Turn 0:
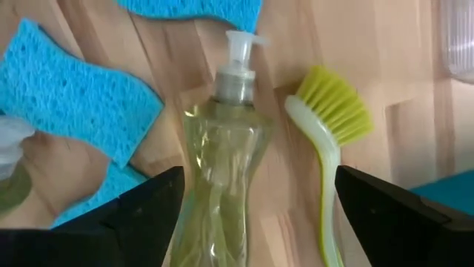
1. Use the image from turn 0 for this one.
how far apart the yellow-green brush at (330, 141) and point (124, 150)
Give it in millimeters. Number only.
160
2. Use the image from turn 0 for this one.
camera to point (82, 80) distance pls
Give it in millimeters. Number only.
169
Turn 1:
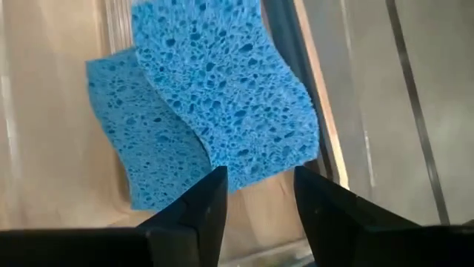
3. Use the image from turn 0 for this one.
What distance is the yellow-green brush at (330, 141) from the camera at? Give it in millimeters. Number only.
182
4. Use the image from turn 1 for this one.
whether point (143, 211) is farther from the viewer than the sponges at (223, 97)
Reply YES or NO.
YES
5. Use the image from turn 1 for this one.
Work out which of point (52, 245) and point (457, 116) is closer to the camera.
point (52, 245)
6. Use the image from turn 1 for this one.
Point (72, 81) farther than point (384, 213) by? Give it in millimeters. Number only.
113
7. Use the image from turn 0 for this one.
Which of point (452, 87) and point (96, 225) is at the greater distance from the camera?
point (452, 87)
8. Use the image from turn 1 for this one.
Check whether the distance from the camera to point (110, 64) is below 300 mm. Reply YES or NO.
YES
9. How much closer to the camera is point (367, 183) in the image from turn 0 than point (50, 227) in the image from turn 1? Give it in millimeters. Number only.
81
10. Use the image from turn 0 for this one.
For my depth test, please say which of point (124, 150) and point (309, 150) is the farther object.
point (309, 150)
